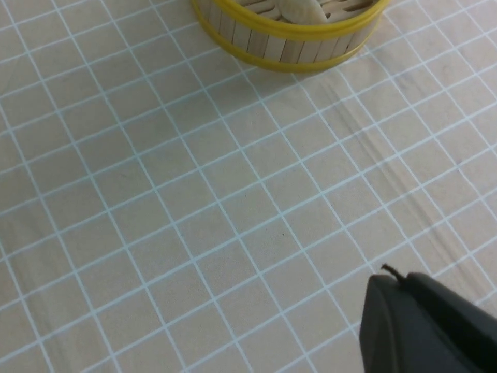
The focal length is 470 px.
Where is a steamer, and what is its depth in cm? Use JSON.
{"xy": [297, 47], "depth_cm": 47.7}
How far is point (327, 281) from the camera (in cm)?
43.6
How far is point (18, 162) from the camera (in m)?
0.445
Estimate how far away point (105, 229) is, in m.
0.431
